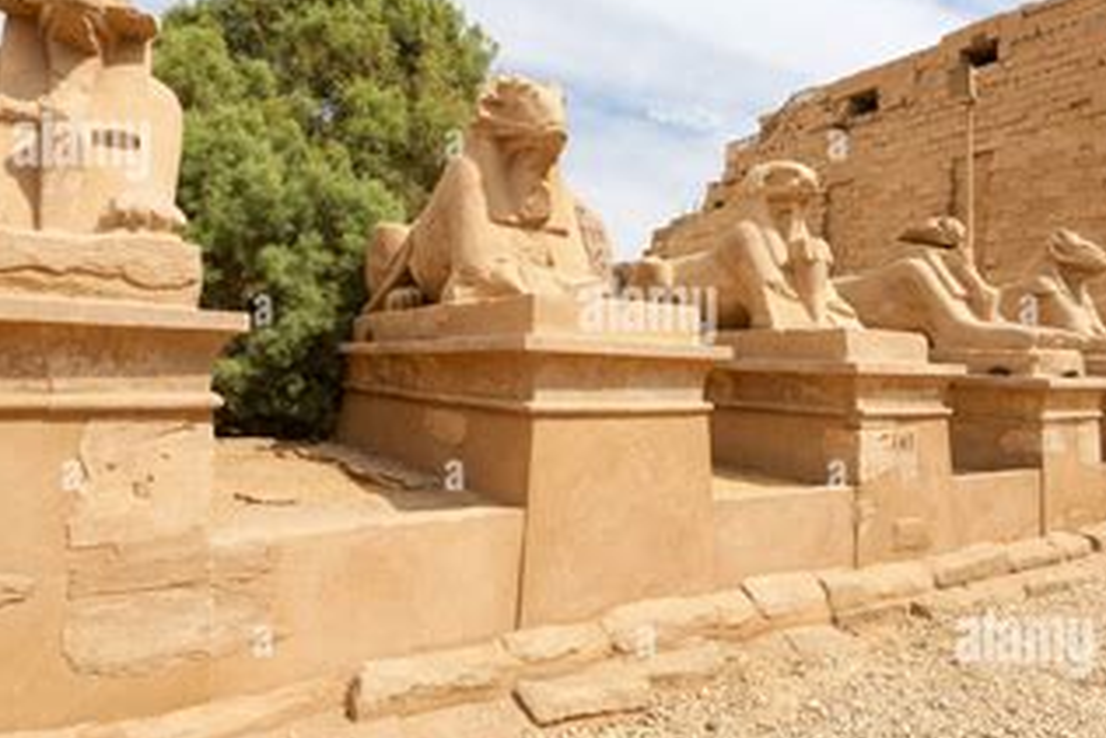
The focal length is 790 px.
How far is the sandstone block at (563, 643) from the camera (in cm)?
273.4
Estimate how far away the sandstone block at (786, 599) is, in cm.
339.4
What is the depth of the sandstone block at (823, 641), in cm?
330.3
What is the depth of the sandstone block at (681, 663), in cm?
290.4
